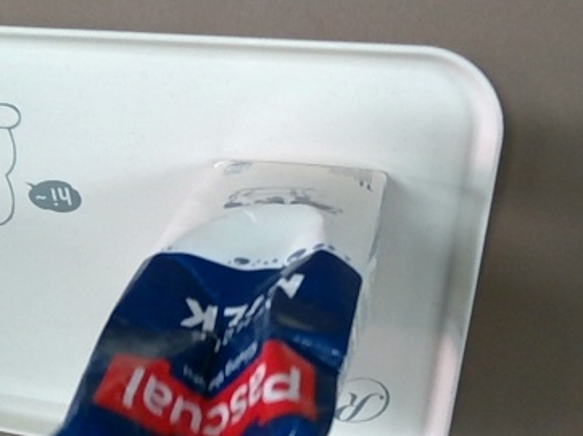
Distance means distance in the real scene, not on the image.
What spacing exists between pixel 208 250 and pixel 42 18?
0.606ft

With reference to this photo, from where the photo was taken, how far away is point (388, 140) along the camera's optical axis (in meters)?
0.270

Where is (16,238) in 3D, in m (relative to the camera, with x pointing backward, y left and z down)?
(-0.317, 0.142, 0.011)

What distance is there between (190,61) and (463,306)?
16.2 cm

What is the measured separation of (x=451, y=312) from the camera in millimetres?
285

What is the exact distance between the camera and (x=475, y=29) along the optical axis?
0.254 metres

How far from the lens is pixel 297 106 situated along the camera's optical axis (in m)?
0.273

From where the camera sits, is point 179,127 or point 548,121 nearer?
point 548,121

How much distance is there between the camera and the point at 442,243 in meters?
0.279

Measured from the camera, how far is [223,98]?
10.92 inches

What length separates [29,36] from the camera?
0.930 feet

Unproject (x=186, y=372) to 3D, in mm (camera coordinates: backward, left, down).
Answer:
(-121, 21, 31)

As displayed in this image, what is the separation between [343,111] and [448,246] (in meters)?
0.075

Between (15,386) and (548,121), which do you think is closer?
(548,121)

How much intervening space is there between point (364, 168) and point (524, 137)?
66mm

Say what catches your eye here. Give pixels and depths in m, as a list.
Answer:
- milk carton [234, 356]: 0.125 m

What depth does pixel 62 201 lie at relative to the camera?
1.005ft

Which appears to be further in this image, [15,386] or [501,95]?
[15,386]
